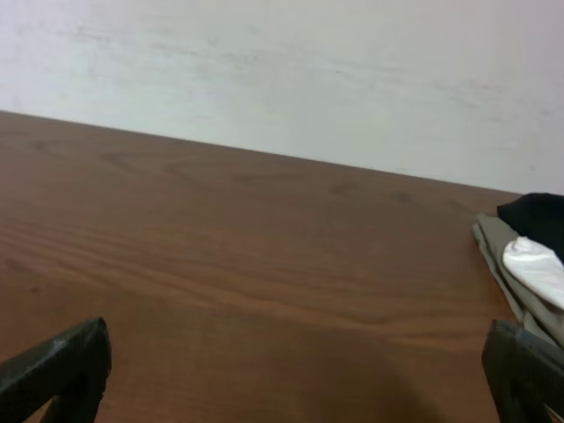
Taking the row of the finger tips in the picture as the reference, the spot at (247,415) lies below it.
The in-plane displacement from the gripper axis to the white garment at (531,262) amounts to 234 millimetres to the right and 133 millimetres down.
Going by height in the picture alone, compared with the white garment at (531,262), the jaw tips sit lower.
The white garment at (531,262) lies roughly 368 millimetres from the fingertips.
